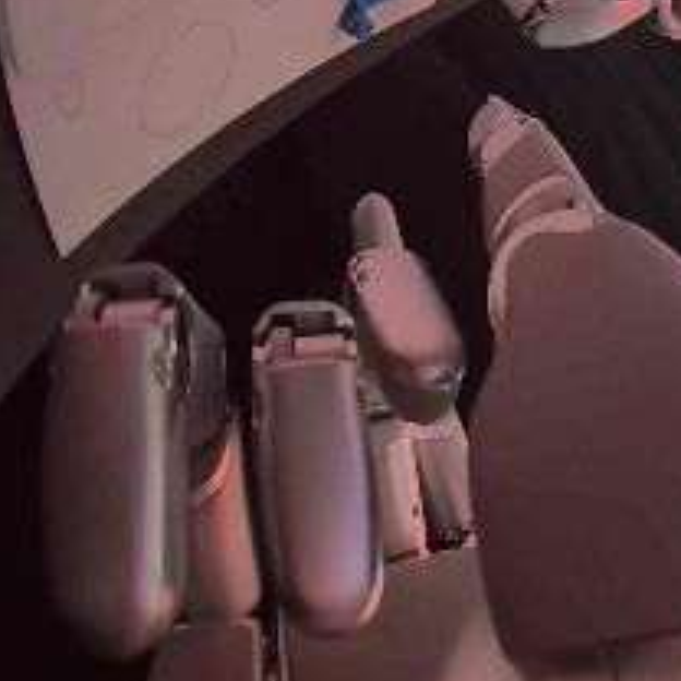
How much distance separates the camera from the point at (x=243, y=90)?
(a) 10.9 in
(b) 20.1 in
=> a
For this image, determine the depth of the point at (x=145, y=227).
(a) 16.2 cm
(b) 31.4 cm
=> b
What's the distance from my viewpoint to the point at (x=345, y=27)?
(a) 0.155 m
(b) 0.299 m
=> b
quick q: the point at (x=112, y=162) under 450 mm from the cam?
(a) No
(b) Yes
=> b
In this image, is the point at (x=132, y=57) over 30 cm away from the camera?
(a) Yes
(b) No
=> b
